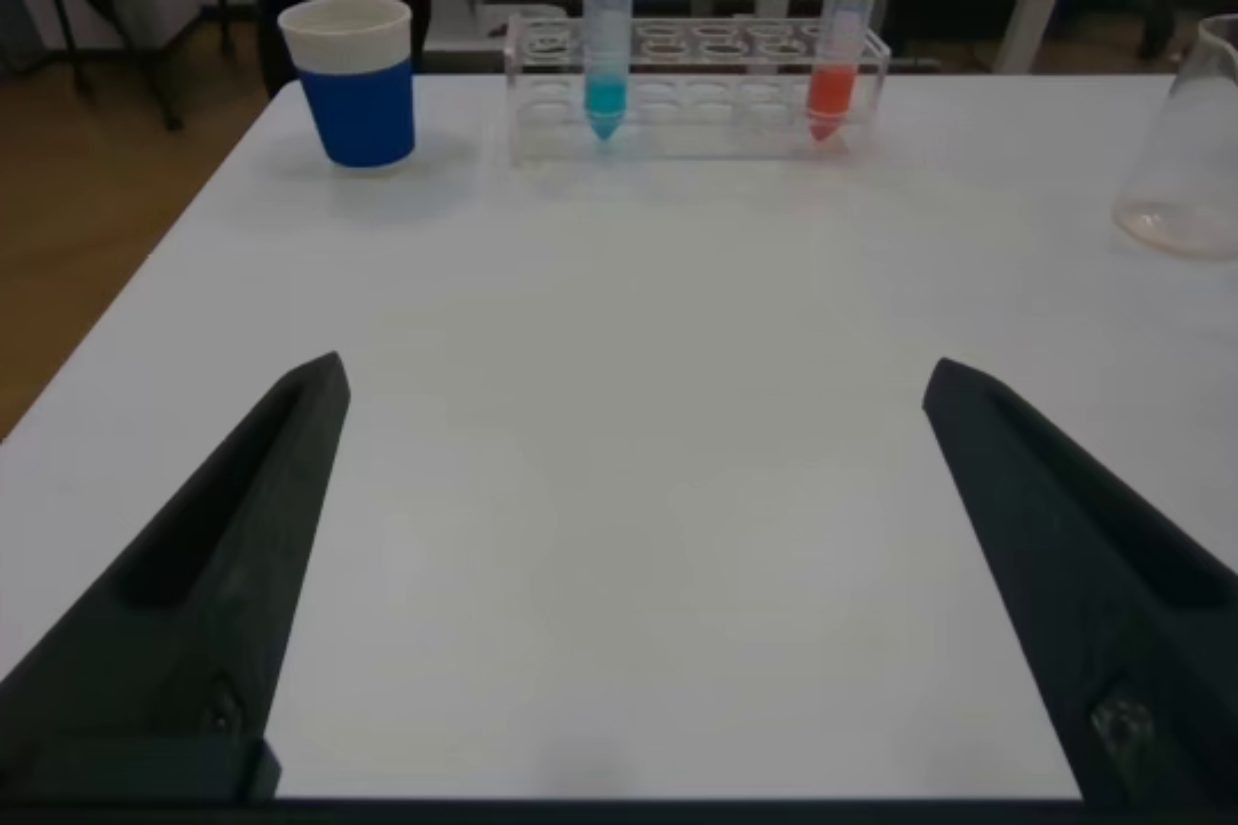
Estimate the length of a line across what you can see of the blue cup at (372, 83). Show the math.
Real size: about 6.5 cm
Endpoints: (304, 86), (411, 82)
Size in pixels = sqrt((411 - 304)^2 + (86 - 82)^2) = 107 px
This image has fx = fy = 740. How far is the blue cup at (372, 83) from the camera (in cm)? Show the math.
Depth = focal length * real size / size in pixels = 740 * 6.5 / 107 = 45.0 cm
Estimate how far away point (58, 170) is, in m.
2.077
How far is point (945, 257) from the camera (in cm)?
41.6
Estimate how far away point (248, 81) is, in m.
2.566
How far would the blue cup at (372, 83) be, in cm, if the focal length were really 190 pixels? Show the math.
Depth = focal length * real size / size in pixels = 190 * 6.5 / 107 = 11.5 cm
